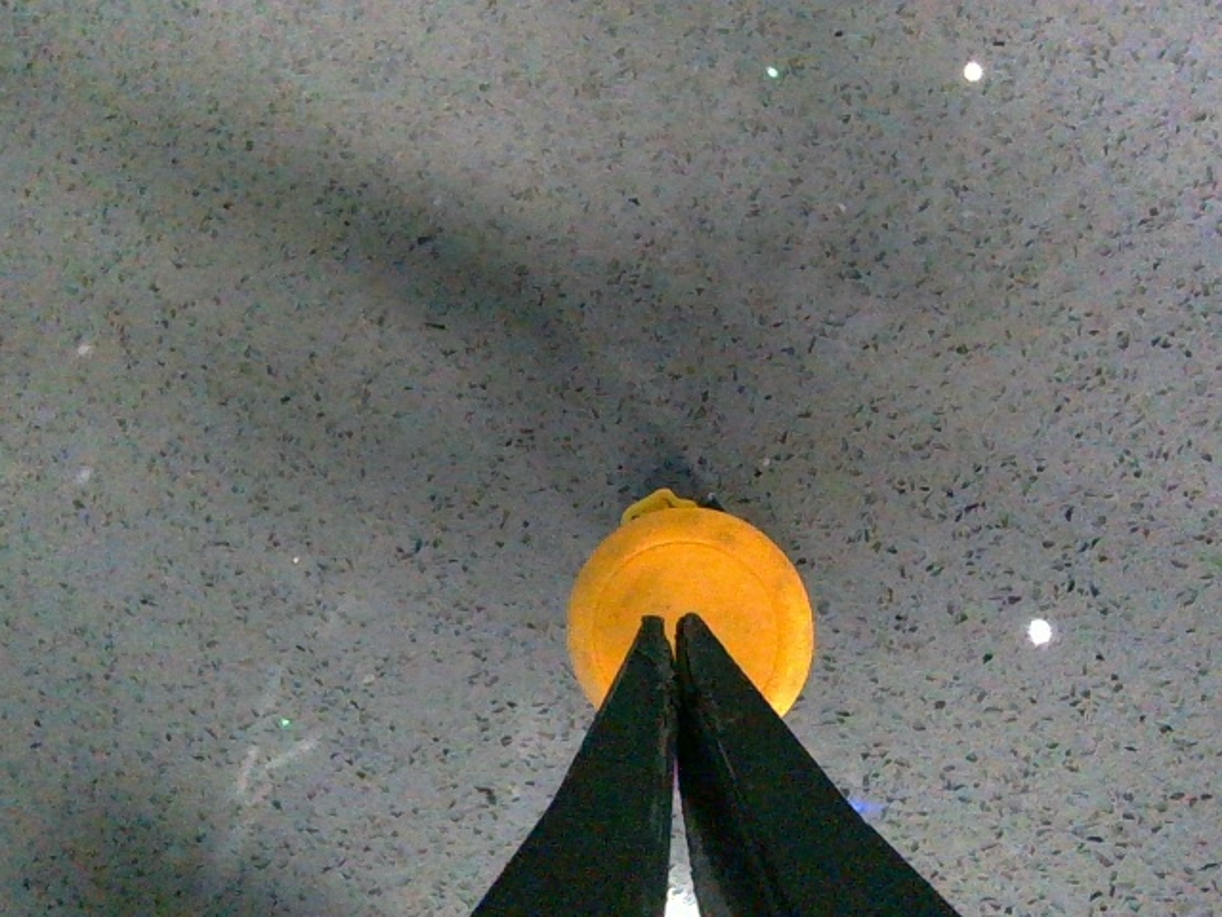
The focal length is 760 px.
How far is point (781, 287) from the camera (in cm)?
18.6
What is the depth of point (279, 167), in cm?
20.9
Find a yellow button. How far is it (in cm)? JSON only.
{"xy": [680, 558], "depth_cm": 11.3}
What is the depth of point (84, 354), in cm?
21.6
